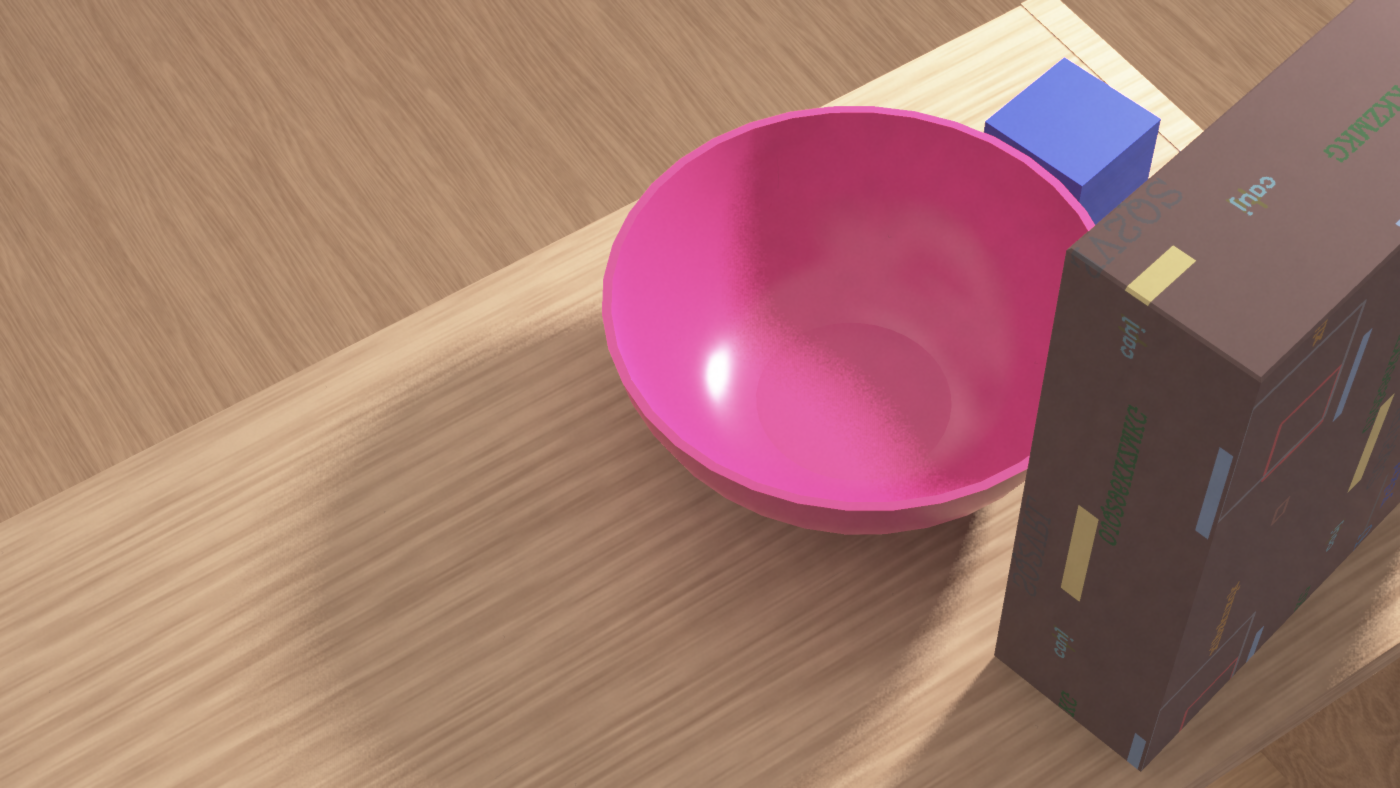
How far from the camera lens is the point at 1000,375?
74.8 centimetres

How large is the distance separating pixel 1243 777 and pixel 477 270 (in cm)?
162.3

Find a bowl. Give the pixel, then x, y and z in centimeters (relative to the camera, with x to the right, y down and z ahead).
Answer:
(844, 314), at (4.9, -2.7, 77.2)

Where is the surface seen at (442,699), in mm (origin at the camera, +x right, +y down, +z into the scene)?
(-79, 94, 691)

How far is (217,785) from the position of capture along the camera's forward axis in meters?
0.675

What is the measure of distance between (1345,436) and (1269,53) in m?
2.164

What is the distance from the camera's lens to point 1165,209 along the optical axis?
0.546m

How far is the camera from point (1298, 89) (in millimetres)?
569

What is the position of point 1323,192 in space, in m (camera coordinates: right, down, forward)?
(0.152, -0.049, 0.549)

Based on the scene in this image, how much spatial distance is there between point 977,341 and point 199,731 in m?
0.283

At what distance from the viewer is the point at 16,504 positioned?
7.614 ft

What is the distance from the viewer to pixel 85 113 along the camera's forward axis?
2648 millimetres

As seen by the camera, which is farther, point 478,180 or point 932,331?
point 478,180

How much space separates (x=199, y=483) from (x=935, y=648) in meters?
0.246

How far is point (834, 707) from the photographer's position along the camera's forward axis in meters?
0.687

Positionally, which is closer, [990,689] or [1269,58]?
[990,689]

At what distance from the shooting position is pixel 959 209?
0.762 meters

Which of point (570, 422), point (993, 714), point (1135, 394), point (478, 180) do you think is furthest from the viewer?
point (478, 180)
